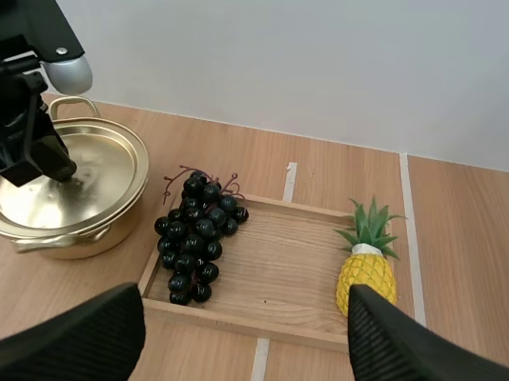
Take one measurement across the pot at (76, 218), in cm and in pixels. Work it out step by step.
True size ~ 16.4 cm
Edges: (8, 237), (133, 132)
Size in the image = sqrt((133 - 8)**2 + (237 - 132)**2) = 163 px
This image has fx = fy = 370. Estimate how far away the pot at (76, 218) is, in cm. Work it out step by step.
Distance = focal length * true size / size in the image = 370 * 16.4 / 163 = 37.2 cm
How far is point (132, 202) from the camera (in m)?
0.369
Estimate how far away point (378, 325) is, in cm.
8.9
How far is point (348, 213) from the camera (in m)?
0.451
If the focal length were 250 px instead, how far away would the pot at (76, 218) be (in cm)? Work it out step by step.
Distance = focal length * true size / size in the image = 250 * 16.4 / 163 = 25.2 cm
